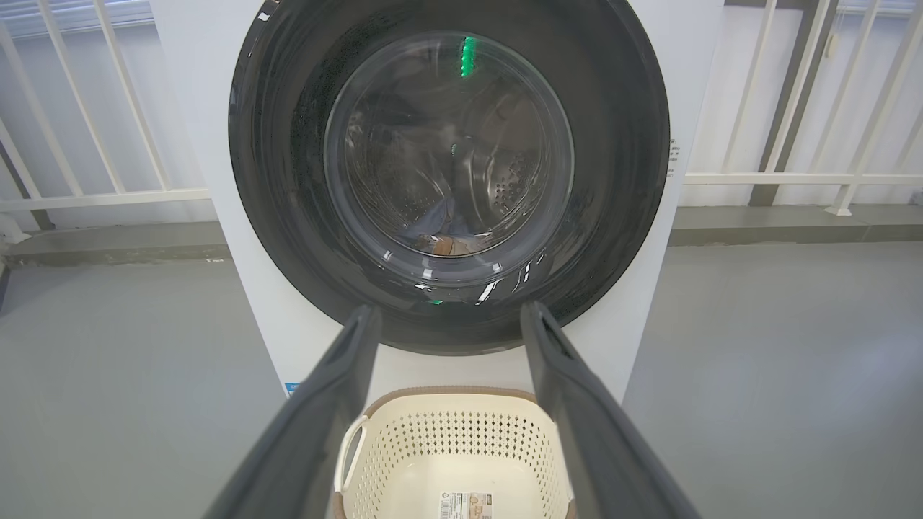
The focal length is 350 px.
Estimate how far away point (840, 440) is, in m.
0.54
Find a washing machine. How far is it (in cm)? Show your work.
Pixel: (440, 139)
Endpoints: (213, 200), (676, 200)
Apparent size = 676 − 213 = 463 px
Real size ≈ 55.0 cm
Distance from the camera = focal length × real size / apparent size = 350 × 55.0 / 463 = 41.6 cm
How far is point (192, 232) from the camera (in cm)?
109.2
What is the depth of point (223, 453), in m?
0.58
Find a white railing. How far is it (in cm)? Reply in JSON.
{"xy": [776, 177], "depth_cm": 123.9}
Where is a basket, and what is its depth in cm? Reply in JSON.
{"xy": [450, 449], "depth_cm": 55.9}
